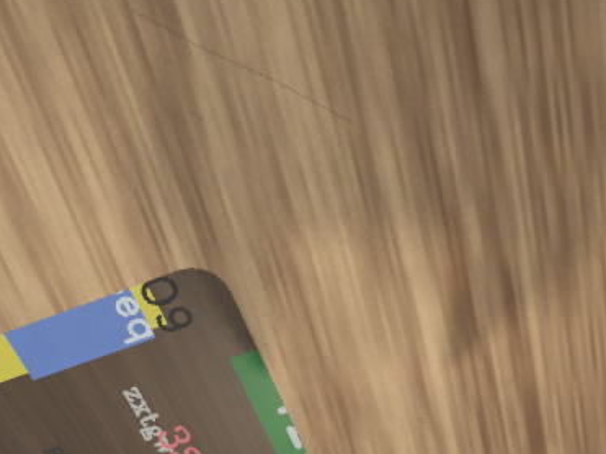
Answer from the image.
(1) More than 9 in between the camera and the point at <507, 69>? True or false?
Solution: False.
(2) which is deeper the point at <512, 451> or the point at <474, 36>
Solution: The point at <512, 451>.
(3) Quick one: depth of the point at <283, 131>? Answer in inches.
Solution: Around 6.2 in.
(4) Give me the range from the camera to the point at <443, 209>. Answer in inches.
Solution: Around 6.1 in.
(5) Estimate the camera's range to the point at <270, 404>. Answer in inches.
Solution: Around 6.9 in.
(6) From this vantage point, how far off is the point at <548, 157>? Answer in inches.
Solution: Around 5.9 in.
